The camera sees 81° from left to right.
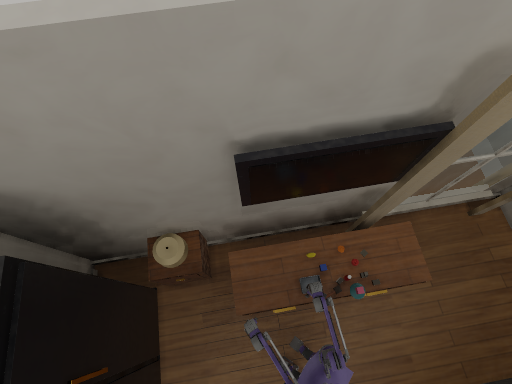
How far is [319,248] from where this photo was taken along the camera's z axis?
2.50 m

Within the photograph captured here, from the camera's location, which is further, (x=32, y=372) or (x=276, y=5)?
(x=32, y=372)

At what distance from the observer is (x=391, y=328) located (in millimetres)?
2958

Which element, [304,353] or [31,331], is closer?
[31,331]

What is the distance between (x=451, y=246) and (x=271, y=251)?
7.051ft

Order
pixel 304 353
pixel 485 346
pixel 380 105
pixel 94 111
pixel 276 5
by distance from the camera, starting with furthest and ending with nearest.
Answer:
pixel 485 346, pixel 304 353, pixel 380 105, pixel 94 111, pixel 276 5

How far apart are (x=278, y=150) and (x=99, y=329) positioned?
1.58 m

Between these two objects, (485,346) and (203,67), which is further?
(485,346)

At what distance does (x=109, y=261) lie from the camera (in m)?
3.18

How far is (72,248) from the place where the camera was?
267.9 centimetres

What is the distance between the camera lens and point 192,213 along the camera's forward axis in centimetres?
236.1

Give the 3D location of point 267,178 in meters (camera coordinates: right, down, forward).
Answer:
(0.061, -0.072, 1.589)

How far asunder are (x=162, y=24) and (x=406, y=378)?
11.179 ft

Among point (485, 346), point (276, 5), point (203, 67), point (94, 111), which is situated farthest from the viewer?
point (485, 346)

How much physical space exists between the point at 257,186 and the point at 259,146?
0.23 meters

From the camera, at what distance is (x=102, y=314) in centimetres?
192.4

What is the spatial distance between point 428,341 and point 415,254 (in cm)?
109.9

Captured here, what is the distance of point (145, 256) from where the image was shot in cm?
324.1

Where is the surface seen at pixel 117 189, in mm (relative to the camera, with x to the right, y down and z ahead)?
(-820, -15, 1761)

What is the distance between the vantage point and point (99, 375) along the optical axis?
70.03 inches

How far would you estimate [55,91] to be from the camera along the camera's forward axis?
1.01 m

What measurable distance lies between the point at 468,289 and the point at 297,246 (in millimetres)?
2019

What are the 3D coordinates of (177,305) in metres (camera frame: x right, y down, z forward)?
(-0.808, 1.168, 3.062)
